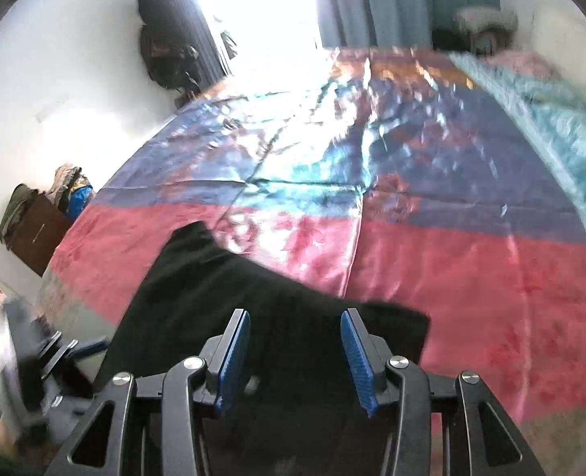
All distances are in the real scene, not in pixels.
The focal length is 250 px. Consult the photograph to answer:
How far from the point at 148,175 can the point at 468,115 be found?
78.4 centimetres

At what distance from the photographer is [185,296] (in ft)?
0.85

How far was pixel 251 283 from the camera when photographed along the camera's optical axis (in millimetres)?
251

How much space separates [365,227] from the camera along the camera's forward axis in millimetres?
302

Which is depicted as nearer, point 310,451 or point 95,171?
point 310,451

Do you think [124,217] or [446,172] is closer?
[446,172]

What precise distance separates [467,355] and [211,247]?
313 mm

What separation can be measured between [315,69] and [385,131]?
640 millimetres

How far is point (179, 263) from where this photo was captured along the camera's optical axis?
292 millimetres

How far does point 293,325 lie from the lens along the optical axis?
0.700 feet

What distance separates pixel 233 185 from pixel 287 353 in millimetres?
304

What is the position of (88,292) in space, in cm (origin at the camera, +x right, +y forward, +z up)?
(-35.9, 32.5, -8.9)

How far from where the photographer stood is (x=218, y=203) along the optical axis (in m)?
0.40

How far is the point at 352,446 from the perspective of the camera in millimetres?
138

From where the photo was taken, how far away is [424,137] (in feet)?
1.27

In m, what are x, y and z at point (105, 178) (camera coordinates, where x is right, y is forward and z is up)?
(-1.587, 1.658, 0.531)

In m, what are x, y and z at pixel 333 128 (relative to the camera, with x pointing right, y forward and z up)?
(0.079, 0.462, 0.218)

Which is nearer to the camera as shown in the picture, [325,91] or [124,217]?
[124,217]

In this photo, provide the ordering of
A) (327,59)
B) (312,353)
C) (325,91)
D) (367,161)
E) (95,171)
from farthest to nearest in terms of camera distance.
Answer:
(95,171)
(327,59)
(325,91)
(367,161)
(312,353)

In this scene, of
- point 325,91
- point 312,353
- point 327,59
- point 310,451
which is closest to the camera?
point 310,451

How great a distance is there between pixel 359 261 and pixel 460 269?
11.9 cm

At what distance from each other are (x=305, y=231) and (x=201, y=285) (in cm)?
14.5

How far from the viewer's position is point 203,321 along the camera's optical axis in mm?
236
